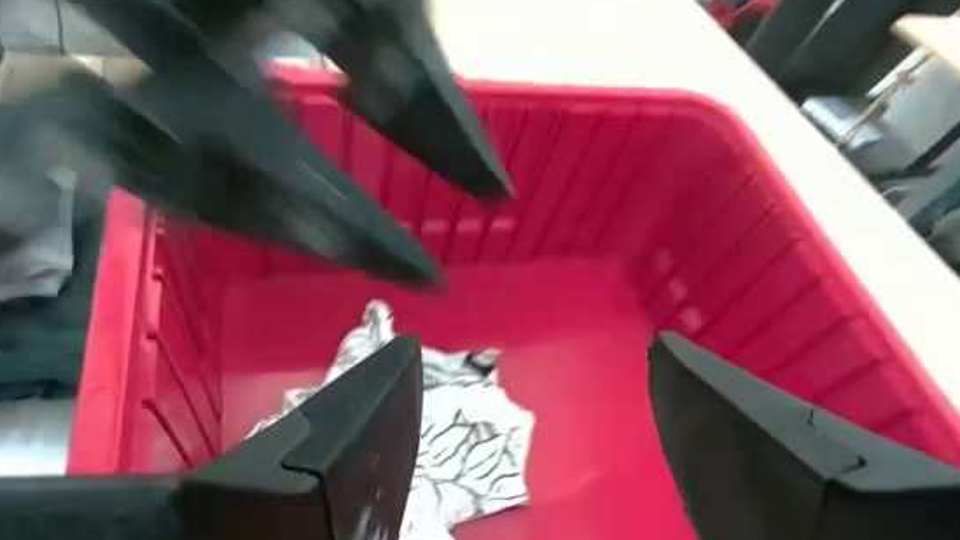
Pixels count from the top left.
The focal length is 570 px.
Compute the x-y correction (gripper frame, no approach) needed to point the gripper at the cloth seen at 474,430. Measure in cm. Number only. Use signs: + is right and down.
-1.6, 21.1
Along the approach vector, what's the offset from the TCP to the cloth seen at 474,430? Measure in cm. Number only.
25.9
